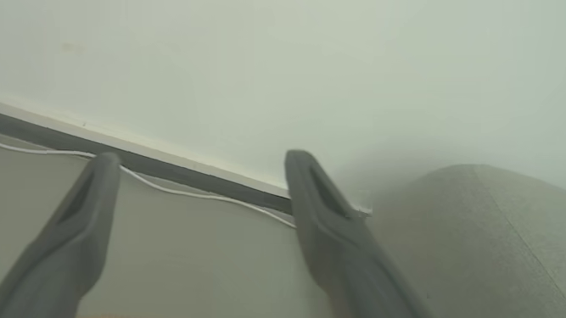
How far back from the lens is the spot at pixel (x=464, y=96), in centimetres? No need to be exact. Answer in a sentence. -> Seen from the camera, the spot at pixel (x=464, y=96) lies at a depth of 77 centimetres.
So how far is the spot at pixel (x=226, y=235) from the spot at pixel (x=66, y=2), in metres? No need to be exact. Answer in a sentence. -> In the real scene, the spot at pixel (x=226, y=235) and the spot at pixel (x=66, y=2) are separated by 0.49 metres, point to point.
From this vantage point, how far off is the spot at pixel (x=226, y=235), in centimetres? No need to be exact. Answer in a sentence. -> The distance from the camera to the spot at pixel (x=226, y=235) is 79 centimetres.
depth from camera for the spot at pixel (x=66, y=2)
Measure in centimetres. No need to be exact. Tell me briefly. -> The spot at pixel (x=66, y=2) sits 54 centimetres from the camera.
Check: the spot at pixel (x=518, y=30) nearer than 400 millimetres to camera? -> no
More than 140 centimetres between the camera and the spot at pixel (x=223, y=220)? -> no
